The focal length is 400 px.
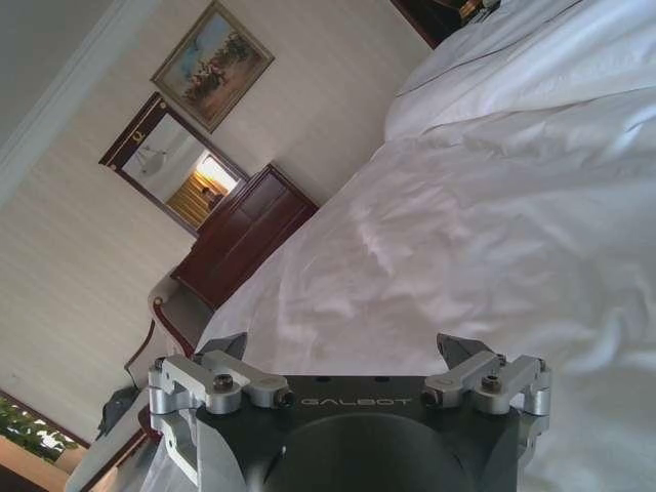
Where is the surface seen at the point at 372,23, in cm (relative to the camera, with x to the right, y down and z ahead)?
(38.4, -179.6, 316.0)

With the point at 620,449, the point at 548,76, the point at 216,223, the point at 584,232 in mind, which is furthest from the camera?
the point at 216,223

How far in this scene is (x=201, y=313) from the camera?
3290 mm

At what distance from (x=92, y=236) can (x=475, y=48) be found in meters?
3.46

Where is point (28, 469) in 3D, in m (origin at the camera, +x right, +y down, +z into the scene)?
(-3.075, 2.292, 4.151)

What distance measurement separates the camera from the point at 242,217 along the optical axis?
302.7cm

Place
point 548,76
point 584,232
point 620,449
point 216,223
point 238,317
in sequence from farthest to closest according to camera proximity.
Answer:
point 216,223 → point 238,317 → point 548,76 → point 584,232 → point 620,449

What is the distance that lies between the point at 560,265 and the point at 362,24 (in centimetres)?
331.9

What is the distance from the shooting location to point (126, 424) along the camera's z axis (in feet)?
10.21

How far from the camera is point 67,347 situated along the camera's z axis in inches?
143.14

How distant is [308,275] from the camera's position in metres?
0.96

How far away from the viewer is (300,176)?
342.5 centimetres

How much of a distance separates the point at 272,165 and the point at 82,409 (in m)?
3.00

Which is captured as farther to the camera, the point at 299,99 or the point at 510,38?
the point at 299,99

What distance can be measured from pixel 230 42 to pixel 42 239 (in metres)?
2.27

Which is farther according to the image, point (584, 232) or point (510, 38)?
point (510, 38)

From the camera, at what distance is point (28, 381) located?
12.079 feet

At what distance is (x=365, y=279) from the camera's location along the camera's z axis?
0.68m

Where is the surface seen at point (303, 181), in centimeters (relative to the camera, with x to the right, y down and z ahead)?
(-17.1, -57.8, 343.8)

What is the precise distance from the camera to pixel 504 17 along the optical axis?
811 mm

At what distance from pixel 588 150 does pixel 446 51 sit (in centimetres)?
96.0

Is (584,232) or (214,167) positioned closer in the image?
(584,232)
